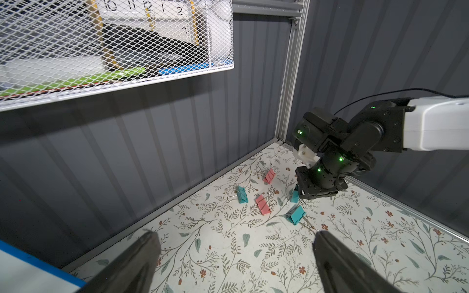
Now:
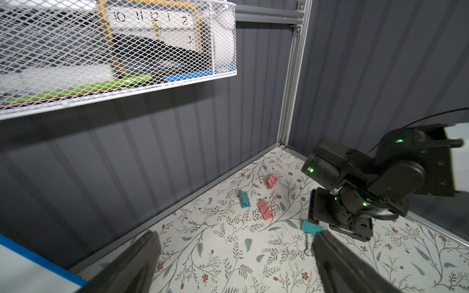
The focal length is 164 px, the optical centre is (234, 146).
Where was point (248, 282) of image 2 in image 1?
[245, 277]
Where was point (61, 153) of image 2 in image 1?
[53, 149]
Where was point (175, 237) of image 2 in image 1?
[173, 233]
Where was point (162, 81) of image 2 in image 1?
[156, 74]
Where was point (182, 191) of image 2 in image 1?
[179, 187]
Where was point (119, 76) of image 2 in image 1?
[111, 68]
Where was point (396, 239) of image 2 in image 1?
[392, 233]
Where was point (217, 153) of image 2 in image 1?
[214, 149]
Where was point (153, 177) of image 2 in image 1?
[149, 174]
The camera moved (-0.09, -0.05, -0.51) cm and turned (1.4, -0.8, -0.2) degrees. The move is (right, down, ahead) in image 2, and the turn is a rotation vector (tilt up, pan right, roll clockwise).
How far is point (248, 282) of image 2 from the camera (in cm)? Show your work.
In image 1: (245, 277)
Lens distortion: small, but non-square pixels can throw off triangulation
Depth by eye: about 34.4 cm
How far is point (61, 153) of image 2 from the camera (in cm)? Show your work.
In image 1: (53, 149)
Lens distortion: small
Without the rotation = (53, 149) rotated by (-1.4, 0.8, 0.2) degrees = (58, 152)
Shift in x = 58 - 61 = -3 px, too small to triangulate
Depth by eye: about 29.8 cm
